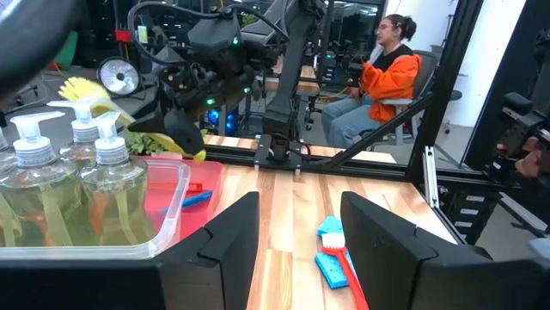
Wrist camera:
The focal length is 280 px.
Determine whether the bottle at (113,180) lies to the left or right of the gripper fingers in image coordinates.
Answer: left
With respect to the blue sponge at (331,225), what is the relative position of the bottle at (113,180) along the camera's left/right, up/down and forward/back axes? Use centimetres.
Answer: left by 24.0 cm, up by 9.5 cm, back by 22.5 cm
